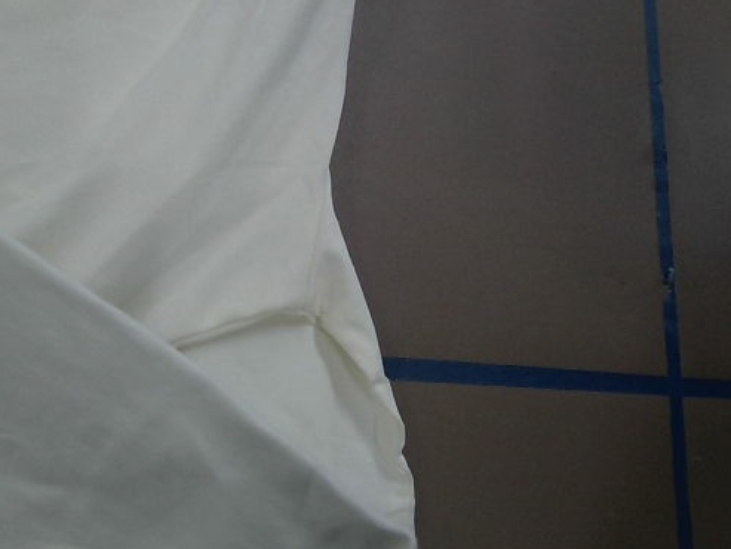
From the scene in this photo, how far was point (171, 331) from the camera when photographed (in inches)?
9.81

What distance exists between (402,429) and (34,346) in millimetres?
137

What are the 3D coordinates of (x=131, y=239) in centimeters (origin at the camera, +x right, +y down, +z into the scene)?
(-8.4, -1.3, 24.7)

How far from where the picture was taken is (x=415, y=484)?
28.6 centimetres

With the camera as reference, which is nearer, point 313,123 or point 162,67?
point 162,67

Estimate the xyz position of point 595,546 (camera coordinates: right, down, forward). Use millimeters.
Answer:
(106, 126, 318)

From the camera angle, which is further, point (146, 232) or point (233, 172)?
point (233, 172)

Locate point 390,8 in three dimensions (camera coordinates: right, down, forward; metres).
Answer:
(0.012, -0.128, 0.331)

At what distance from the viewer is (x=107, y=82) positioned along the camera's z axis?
0.261 meters

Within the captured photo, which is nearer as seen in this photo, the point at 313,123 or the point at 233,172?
the point at 233,172

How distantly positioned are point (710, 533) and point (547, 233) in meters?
0.175

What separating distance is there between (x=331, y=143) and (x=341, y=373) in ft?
0.320

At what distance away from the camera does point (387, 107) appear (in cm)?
31.8

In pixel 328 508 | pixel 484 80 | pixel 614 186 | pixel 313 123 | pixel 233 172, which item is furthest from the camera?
pixel 614 186

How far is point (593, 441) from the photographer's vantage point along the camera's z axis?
33.0 cm

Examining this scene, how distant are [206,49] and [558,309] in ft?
0.658

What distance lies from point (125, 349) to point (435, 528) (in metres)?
0.150

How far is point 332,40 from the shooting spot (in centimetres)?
30.6

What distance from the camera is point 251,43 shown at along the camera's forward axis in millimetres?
287

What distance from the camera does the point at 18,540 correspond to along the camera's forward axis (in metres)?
0.212

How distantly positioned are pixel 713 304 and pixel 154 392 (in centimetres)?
31.3

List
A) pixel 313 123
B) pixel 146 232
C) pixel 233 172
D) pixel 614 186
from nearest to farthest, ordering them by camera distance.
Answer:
pixel 146 232, pixel 233 172, pixel 313 123, pixel 614 186

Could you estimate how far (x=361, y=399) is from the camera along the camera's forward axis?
275 mm
